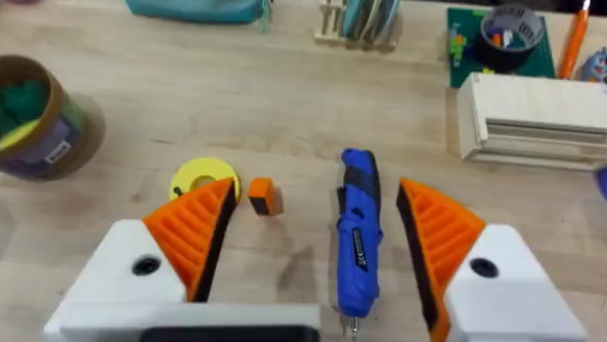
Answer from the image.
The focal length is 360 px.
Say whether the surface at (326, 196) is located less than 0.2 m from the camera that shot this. Nope
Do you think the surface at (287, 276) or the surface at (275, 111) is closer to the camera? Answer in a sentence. Of the surface at (287, 276) and the surface at (275, 111), the camera is closer to the surface at (287, 276).
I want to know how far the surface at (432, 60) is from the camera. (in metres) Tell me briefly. The surface at (432, 60) is at a depth of 0.57 m.
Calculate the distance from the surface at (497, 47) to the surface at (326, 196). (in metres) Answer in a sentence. A straight line from the surface at (497, 47) to the surface at (326, 196) would be 0.32 m long.
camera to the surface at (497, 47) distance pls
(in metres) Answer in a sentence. By my estimate, the surface at (497, 47) is 0.50 m from the camera.
